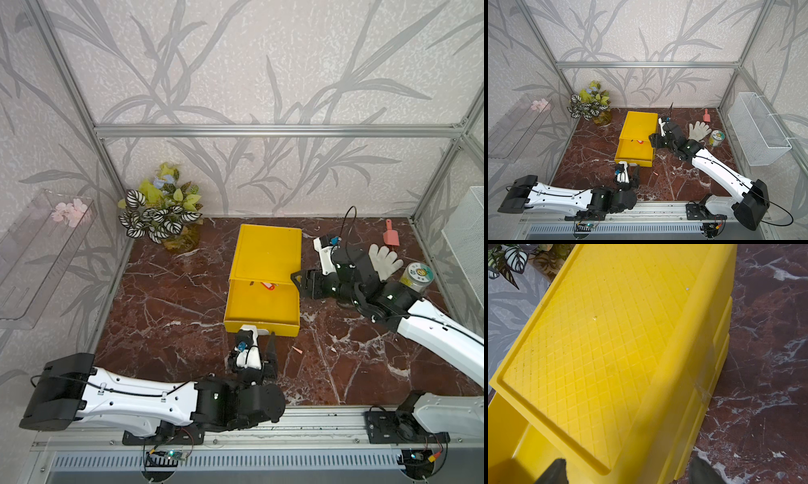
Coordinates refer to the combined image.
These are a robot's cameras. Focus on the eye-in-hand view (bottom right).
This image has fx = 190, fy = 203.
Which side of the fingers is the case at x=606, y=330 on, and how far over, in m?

Looks like 0.020 meters to the left.

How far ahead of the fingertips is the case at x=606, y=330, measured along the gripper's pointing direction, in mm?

About 96 millimeters, forward only.

